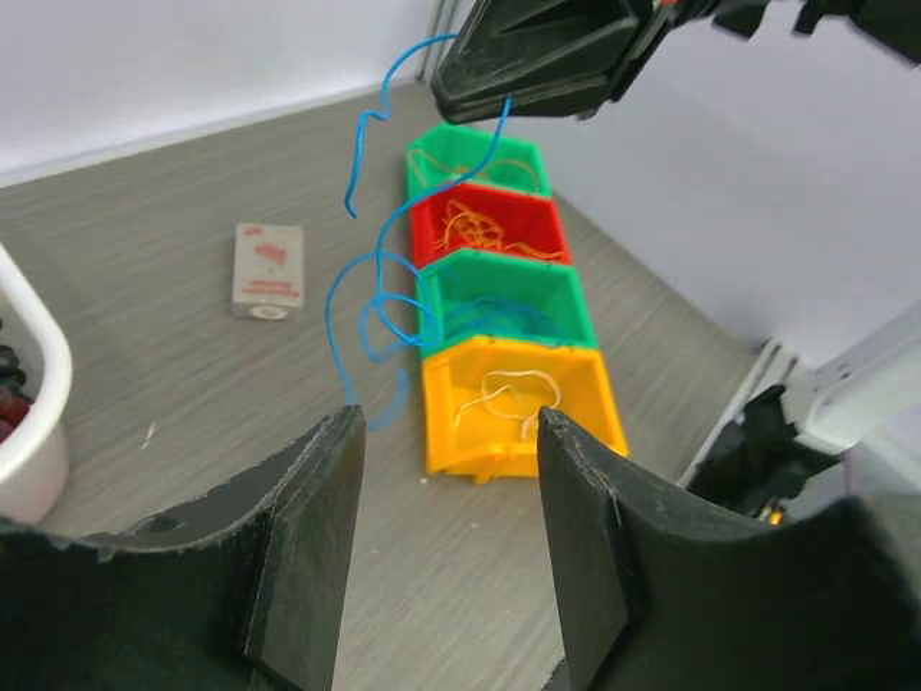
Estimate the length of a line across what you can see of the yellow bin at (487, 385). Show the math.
True size: about 18.4 cm
Edges: (426, 415), (612, 395)
Apparent size = sqrt((612 - 426)^2 + (415 - 395)^2) = 187 px
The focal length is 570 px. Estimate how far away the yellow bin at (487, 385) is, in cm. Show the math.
Depth = focal length * true size / apparent size = 570 * 18.4 / 187 = 56.1 cm
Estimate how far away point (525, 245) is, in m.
0.739
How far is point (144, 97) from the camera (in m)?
0.656
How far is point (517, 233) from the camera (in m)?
0.746
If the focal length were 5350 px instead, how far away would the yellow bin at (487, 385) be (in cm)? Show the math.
Depth = focal length * true size / apparent size = 5350 * 18.4 / 187 = 526.4 cm
